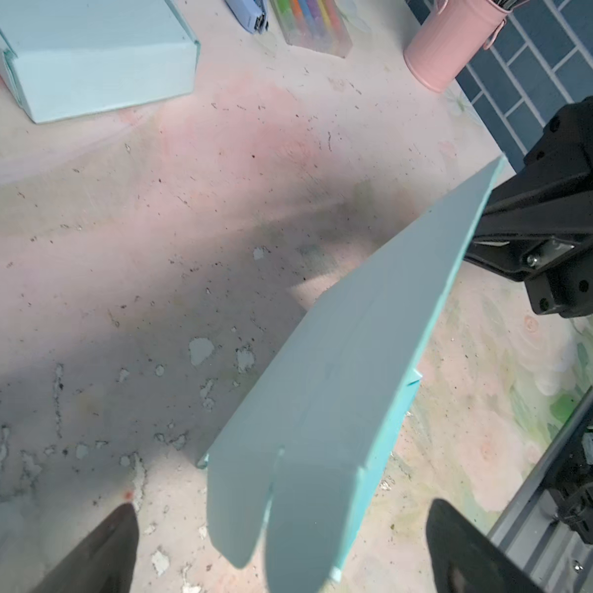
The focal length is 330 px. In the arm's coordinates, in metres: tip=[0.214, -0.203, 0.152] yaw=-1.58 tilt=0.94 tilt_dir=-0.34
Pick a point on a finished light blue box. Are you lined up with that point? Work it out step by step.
Finished light blue box: at (90, 56)
Where the gripper would land, going straight down: (183, 495)
Error right in the image ~ -0.107 m
Error up in the image ~ 0.283 m
Image right, in the arm's axes = (cos(yaw), sin(yaw)) = (cos(-1.58), sin(-1.58)) = (-0.009, -1.000)
Image up, in the arm's axes = (-sin(yaw), cos(yaw)) = (1.000, -0.009)
Move = error right * image right + error up * image up = -0.107 * (-0.009, -1.000) + 0.283 * (1.000, -0.009) = (0.284, 0.104) m
New position = tip + move = (0.214, -0.203) + (0.284, 0.104) = (0.498, -0.099) m
Length of the move = sqrt(0.284**2 + 0.104**2) = 0.302 m
Lined up (within 0.02 m)? 0.302 >= 0.02, so no
